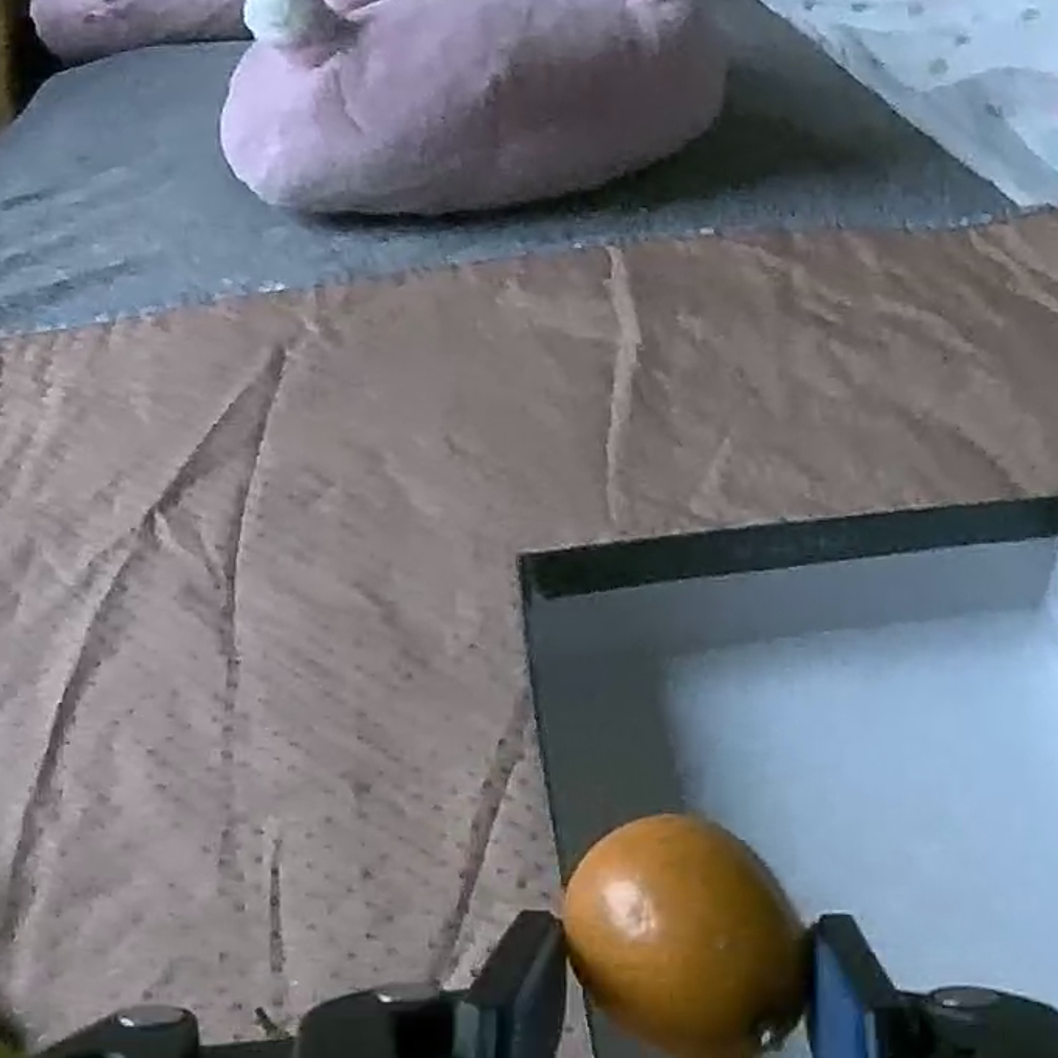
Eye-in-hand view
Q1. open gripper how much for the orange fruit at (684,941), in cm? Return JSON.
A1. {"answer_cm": 2.8}

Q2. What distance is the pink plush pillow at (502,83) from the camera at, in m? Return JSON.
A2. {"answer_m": 0.562}

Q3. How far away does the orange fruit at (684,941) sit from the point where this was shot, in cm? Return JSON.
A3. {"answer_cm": 14.1}

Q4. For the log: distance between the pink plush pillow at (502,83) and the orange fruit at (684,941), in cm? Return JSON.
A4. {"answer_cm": 55.4}

